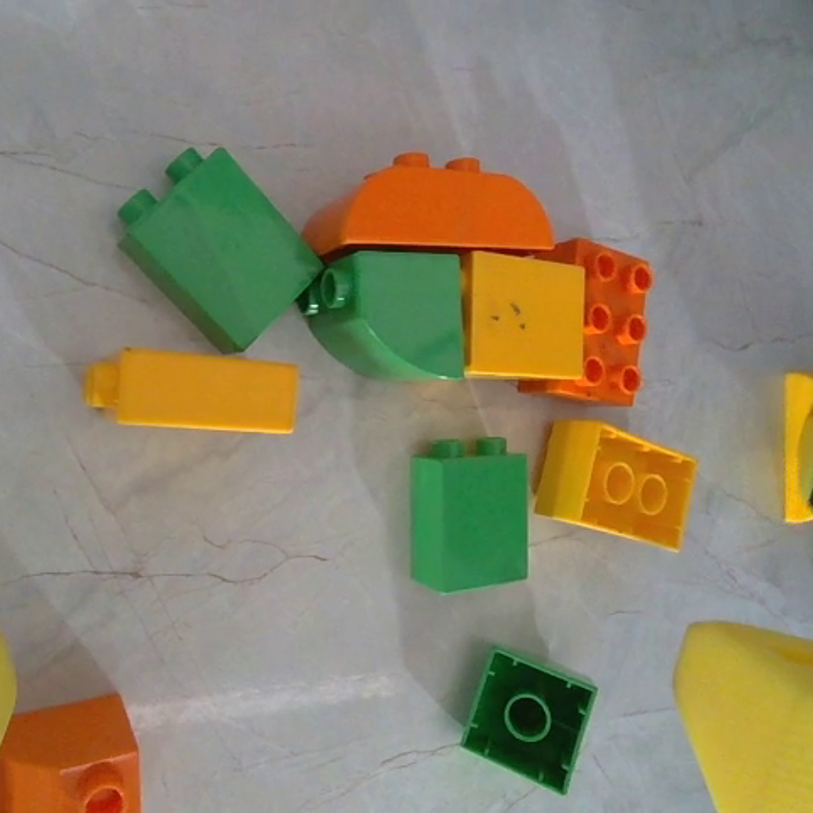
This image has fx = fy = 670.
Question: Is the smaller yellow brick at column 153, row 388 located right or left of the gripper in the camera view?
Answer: Left

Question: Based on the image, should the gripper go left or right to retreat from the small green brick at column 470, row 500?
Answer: Left

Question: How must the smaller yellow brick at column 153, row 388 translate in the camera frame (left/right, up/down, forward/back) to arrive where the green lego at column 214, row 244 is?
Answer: 0.8 cm right, 3.4 cm up, 2.1 cm forward

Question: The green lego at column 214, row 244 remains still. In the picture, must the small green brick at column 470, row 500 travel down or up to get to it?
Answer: Up

